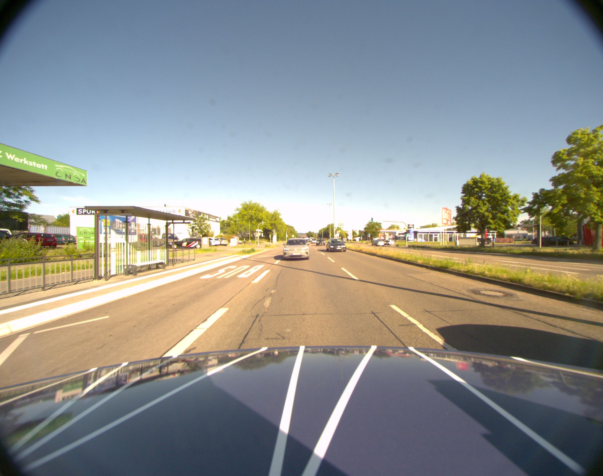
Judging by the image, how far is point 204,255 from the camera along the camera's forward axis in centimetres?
1922

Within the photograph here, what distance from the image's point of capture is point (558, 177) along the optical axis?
70.2 feet

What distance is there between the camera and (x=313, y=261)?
15.4 m

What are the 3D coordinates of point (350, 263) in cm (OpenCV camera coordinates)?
(310, 147, 1365)

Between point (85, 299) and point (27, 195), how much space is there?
4466 cm

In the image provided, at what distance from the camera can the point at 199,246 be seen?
1127 inches

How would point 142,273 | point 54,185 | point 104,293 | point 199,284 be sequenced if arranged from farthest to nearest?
1. point 54,185
2. point 142,273
3. point 199,284
4. point 104,293

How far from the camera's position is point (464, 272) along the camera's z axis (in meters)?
8.04

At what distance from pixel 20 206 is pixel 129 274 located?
44.1 m

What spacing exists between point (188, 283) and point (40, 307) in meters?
3.84

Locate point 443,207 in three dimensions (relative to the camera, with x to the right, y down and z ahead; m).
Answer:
(33.40, -7.74, 50.16)

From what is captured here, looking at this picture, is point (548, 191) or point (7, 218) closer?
point (548, 191)

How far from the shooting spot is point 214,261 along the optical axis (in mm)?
14745

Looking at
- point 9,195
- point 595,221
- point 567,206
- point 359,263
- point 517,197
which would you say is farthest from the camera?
point 9,195

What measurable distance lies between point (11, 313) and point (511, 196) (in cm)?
4183

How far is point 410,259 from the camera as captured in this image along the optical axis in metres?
12.5

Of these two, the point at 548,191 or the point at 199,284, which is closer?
the point at 199,284

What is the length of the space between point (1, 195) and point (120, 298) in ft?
158

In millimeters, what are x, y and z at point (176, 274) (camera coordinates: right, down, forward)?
(-5799, 1558, 9737)

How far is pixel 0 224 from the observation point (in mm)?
36374

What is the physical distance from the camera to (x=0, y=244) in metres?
10.7

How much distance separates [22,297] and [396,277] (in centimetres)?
1150
